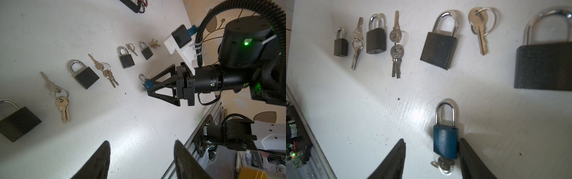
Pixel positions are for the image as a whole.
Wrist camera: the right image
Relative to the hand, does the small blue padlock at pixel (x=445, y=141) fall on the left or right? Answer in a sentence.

To bring the tool in line with the small blue padlock at pixel (x=445, y=141), nudge it right.

